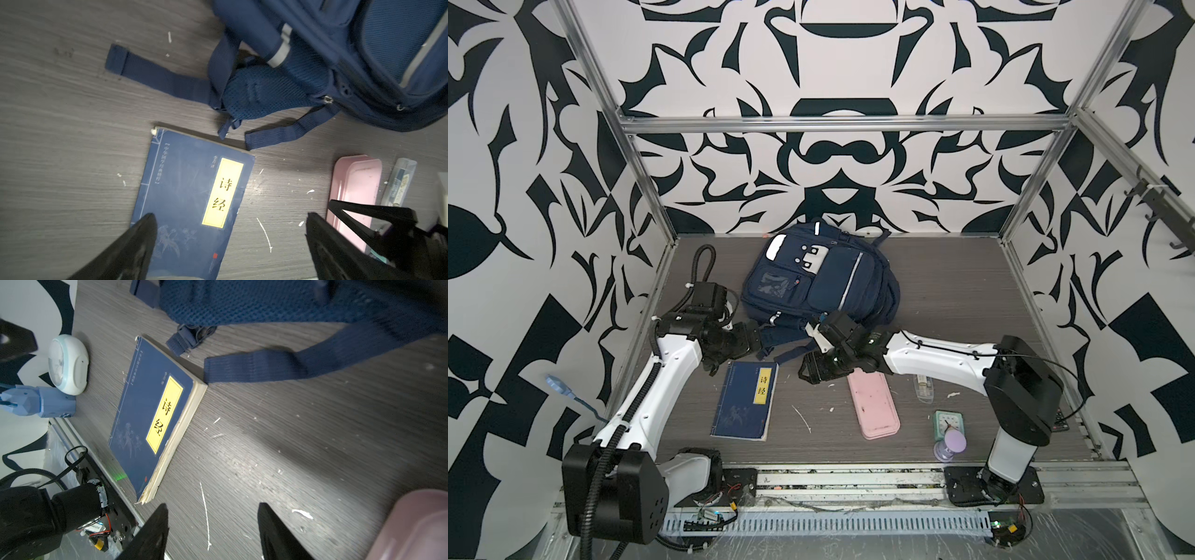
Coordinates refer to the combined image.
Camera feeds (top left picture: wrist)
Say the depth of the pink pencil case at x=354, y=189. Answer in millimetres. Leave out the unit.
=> 264
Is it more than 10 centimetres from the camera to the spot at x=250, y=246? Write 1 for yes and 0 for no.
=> 1
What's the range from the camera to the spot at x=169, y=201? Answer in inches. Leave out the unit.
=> 7.4
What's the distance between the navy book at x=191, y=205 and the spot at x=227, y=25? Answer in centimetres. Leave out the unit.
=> 19.6
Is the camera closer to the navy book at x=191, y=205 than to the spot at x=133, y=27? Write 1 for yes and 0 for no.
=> 0
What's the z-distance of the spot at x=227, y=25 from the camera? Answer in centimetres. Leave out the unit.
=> 15.9
